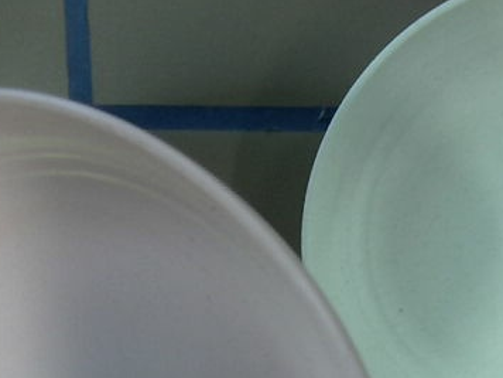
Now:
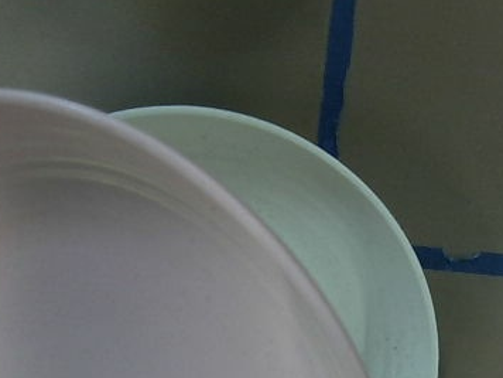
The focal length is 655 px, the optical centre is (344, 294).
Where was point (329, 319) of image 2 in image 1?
moved
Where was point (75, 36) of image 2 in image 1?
out of view
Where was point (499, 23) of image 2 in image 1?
out of view
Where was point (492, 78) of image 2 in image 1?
out of view
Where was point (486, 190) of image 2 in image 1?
out of view
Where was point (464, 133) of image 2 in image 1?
out of view
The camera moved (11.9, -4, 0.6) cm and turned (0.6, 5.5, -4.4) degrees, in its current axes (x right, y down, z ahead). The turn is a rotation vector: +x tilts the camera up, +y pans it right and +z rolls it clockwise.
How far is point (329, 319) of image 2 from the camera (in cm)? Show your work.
Same point in image 1: it moved, so can't triangulate
Depth ≈ 16.3 cm
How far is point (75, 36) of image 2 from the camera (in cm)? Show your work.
Same point in image 1: out of view, so can't triangulate
Depth ≈ 25.9 cm
